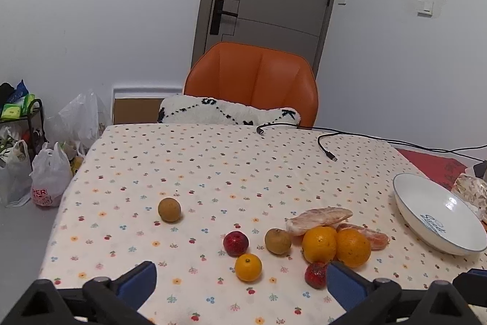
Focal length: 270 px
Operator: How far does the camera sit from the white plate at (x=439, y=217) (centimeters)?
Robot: It's 39.2 cm away.
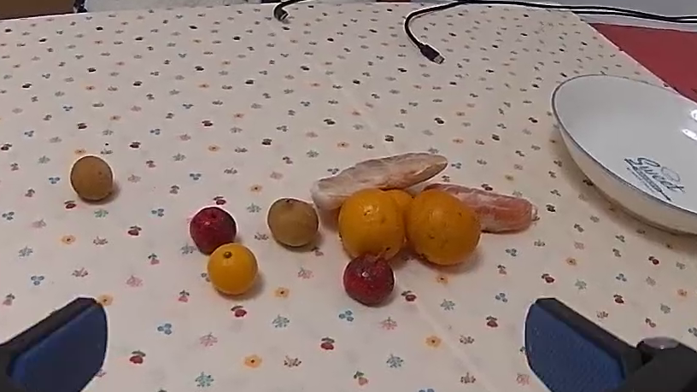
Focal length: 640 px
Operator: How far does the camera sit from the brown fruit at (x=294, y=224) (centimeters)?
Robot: It's 33.8 cm away.
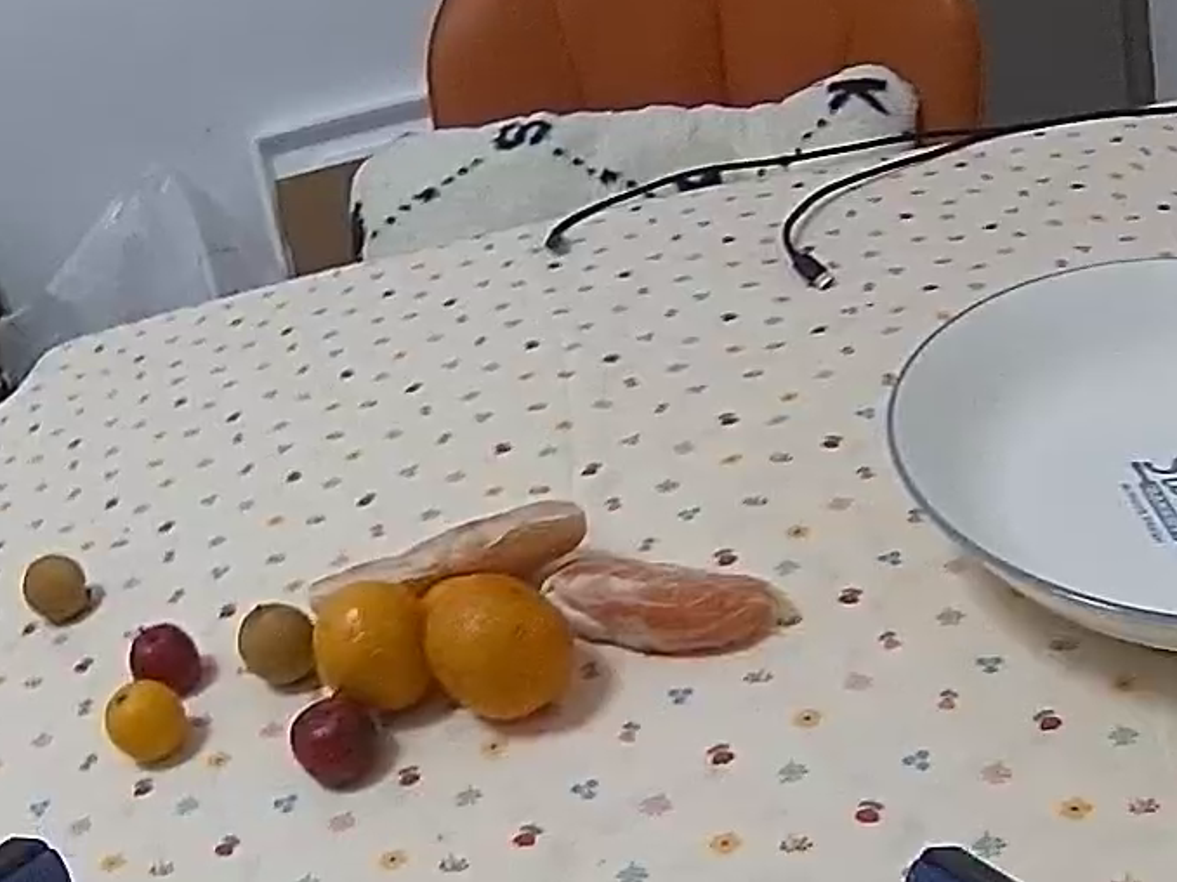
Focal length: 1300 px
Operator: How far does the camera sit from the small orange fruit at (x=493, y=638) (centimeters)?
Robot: It's 36.0 cm away.
